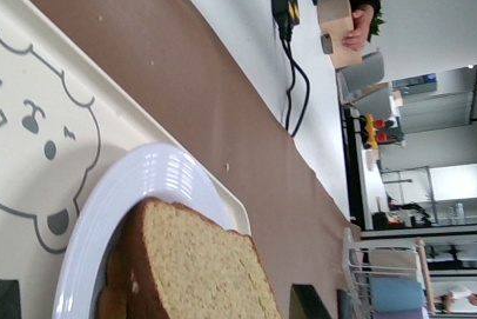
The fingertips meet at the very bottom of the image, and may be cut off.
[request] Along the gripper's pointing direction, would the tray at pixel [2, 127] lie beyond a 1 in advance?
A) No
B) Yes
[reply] B) Yes
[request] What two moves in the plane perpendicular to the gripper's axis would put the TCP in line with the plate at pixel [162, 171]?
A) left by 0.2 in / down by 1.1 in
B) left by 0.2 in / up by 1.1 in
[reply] B) left by 0.2 in / up by 1.1 in
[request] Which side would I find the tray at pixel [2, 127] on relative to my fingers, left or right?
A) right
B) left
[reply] B) left
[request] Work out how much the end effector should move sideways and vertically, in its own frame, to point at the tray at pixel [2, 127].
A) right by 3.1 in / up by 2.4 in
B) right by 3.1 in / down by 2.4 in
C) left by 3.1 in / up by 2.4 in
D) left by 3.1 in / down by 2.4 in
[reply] C) left by 3.1 in / up by 2.4 in
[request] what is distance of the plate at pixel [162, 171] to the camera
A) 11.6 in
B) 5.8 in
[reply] A) 11.6 in
